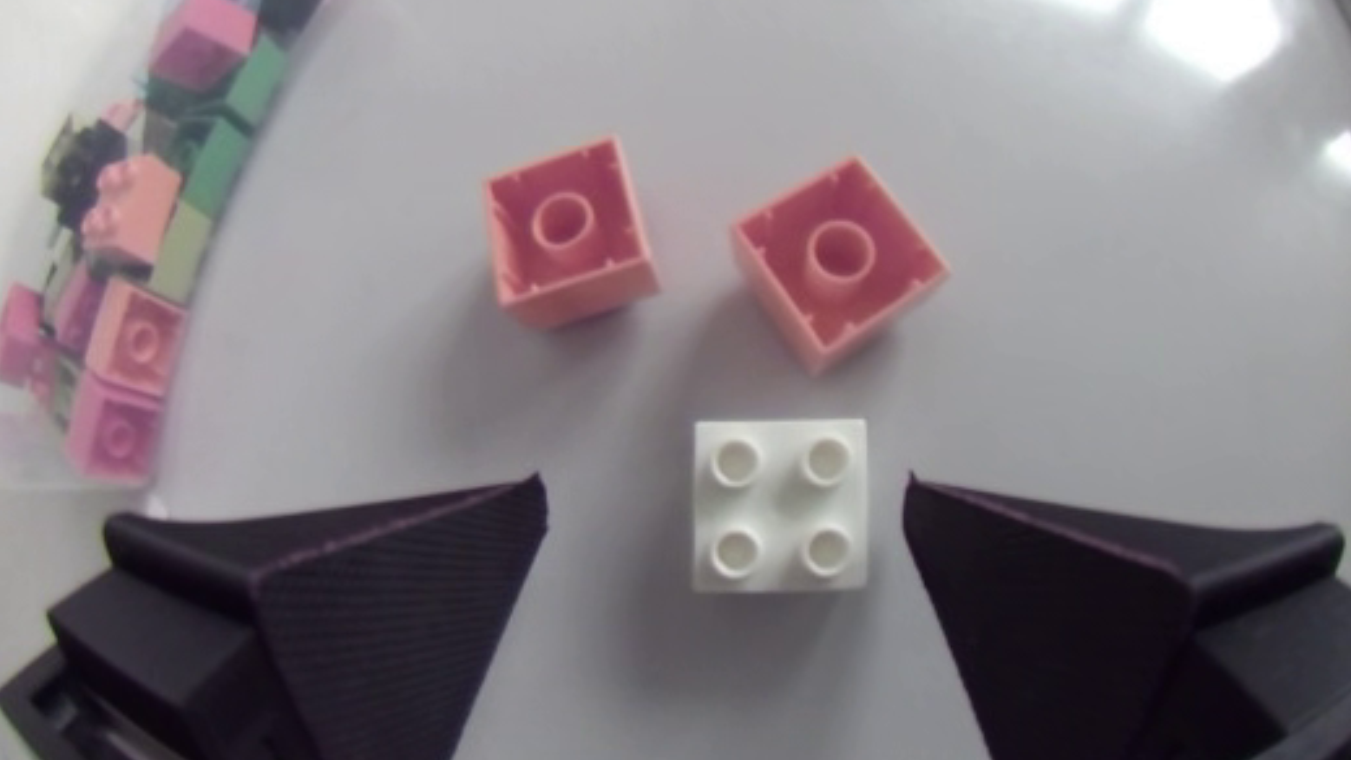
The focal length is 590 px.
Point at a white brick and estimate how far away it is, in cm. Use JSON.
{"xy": [779, 503], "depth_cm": 10.1}
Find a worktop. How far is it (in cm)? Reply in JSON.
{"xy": [1164, 227], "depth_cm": 13.1}
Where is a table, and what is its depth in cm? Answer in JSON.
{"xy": [1164, 308], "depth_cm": 12.5}
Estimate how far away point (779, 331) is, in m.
0.130
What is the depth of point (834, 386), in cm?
12.6
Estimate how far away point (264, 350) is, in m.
0.137
